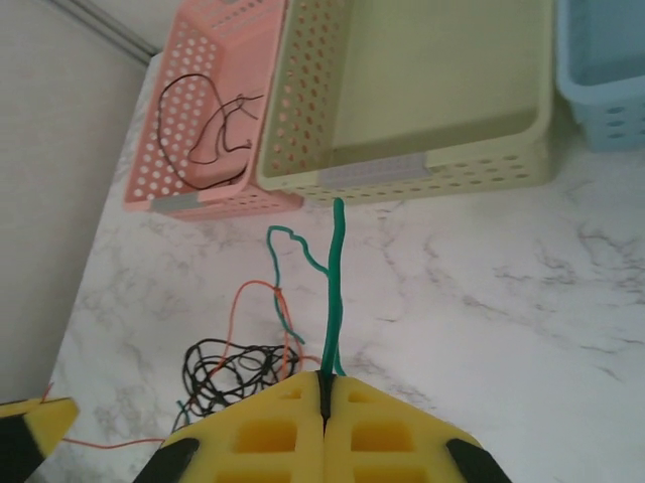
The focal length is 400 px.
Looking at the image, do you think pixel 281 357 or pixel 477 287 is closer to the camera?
pixel 477 287

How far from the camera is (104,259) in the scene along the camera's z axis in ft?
2.054

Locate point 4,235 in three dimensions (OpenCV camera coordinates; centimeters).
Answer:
(-49.9, -1.4, 61.8)

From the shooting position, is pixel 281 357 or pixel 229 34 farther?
pixel 229 34

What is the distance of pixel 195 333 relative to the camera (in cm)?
44.5

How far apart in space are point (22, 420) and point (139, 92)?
26.92 inches

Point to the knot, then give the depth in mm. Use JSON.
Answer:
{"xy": [233, 373], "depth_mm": 393}

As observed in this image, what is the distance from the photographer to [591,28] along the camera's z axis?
0.896 ft

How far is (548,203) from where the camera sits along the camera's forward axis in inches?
10.40

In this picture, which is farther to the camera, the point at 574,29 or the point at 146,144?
the point at 146,144

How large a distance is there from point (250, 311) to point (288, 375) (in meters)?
0.082

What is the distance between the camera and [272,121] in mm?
333

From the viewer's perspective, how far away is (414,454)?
0.060 meters

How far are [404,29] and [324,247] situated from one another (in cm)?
22.2

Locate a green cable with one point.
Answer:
(333,292)

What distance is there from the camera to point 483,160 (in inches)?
9.33

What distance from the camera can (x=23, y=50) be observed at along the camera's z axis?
2.082 feet

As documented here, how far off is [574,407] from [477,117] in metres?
0.211

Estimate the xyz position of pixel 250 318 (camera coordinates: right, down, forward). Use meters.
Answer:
(-0.072, 0.074, 0.400)
